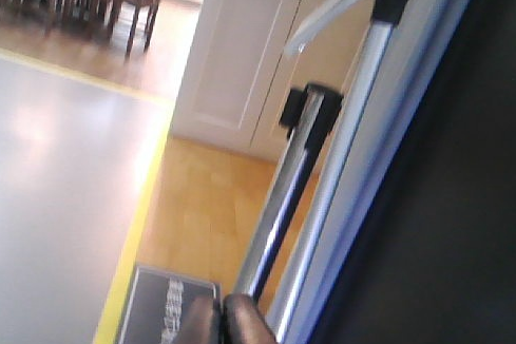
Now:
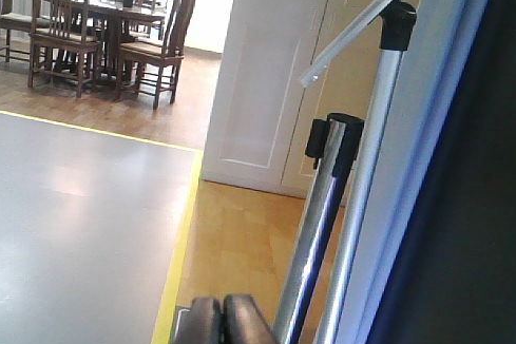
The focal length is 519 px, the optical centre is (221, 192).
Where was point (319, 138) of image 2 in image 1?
[295, 107]
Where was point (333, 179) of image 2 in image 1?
[305, 153]
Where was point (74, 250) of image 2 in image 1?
[32, 197]
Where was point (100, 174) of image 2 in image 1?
[65, 119]
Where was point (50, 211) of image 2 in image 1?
[9, 154]
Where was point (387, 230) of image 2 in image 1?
[353, 206]
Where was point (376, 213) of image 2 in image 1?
[343, 188]
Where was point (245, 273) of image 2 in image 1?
[206, 233]
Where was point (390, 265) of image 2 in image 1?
[352, 240]
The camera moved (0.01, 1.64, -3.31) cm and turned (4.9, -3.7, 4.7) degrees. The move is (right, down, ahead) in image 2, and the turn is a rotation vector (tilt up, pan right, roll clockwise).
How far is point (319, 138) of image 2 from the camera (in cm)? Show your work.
Match in image 1: (295, 107)
Lens distortion: small
With the camera's turn undone = (295, 107) rotated by (-4.9, 3.7, -4.7) degrees = (323, 144)
Parallax in y = 144 - 138 = 6 px, too small to triangulate
Depth by eye ≈ 78.4 cm
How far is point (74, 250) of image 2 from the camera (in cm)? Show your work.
Match in image 1: (32, 197)
Lens distortion: small
With the camera's turn undone = (32, 197) rotated by (-4.9, 3.7, -4.7) degrees = (71, 255)
Parallax in y = 255 - 250 = 5 px, too small to triangulate
Depth by eye ≈ 204.2 cm
